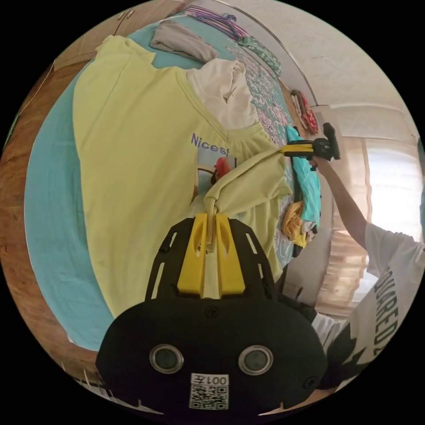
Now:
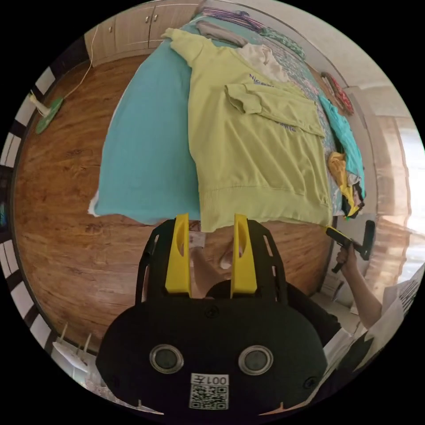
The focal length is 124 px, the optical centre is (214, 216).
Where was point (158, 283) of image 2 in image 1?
on the gripper
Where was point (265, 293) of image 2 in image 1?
on the gripper
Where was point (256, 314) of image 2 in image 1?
on the gripper
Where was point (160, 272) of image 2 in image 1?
on the gripper
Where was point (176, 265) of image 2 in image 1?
moved
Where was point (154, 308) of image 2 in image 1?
on the gripper
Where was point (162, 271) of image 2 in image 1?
on the gripper
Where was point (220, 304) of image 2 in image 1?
on the gripper
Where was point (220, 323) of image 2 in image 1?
on the gripper
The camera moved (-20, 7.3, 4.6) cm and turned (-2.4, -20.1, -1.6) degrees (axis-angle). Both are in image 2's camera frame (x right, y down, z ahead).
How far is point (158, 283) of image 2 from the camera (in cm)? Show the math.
Match in image 1: it moves with the camera, so can't triangulate
Depth ≈ 6.2 cm
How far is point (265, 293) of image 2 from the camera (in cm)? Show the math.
Match in image 1: it moves with the camera, so can't triangulate
Depth ≈ 5.8 cm
